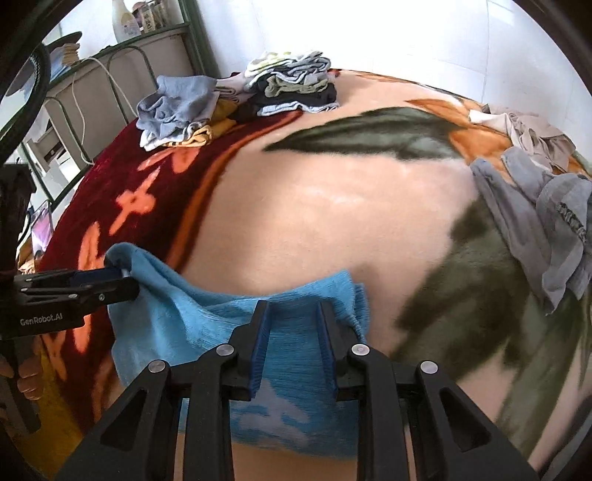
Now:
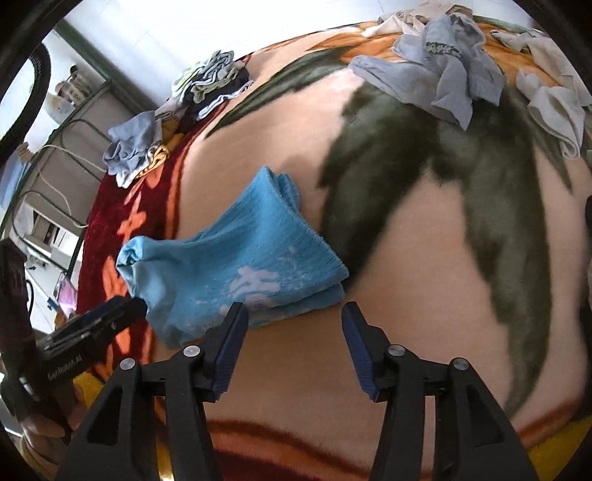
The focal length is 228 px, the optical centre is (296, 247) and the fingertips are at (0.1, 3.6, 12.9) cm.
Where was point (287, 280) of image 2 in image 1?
[318, 436]
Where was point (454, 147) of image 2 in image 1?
[529, 328]
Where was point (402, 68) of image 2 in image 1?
[523, 206]
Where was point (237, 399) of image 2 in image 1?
out of view
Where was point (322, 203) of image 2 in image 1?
[393, 349]
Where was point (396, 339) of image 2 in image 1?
out of view
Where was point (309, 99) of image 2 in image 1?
[415, 182]
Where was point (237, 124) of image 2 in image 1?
[314, 159]
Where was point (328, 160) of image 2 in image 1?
[420, 294]
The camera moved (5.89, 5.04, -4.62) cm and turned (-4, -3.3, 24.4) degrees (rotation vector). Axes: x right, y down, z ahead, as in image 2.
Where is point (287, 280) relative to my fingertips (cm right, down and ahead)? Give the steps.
In image 1: (318, 436)
Lens distortion: too large to triangulate
Depth ≈ 13.1 cm
Right of the camera = (x − centre x) × depth ÷ focal length = (287 − 296) × 13.1 ÷ 228 = -0.5 cm
Down from the camera = (y − centre y) × depth ÷ focal length = (280 − 247) × 13.1 ÷ 228 = 1.9 cm
Offset = (right, down, depth) − fingertips = (-0.5, 1.9, 13.1) − (0.1, 3.6, 12.9) = (-0.6, -1.7, 0.2) cm
Would the fingertips close on that exact spot? maybe
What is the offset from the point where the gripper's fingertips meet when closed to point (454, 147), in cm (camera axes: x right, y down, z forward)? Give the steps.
In image 1: (529, 328)
Lens distortion: too large to triangulate
Depth ≈ 12.1 cm
Right of the camera ≈ 11.3 cm
Down from the camera ≈ -7.2 cm
Offset = (right, down, depth) − fingertips = (11.3, -7.2, 12.1) − (0.1, 3.6, 12.9) = (11.2, -10.8, -0.8) cm
Would the fingertips close on that exact spot? no
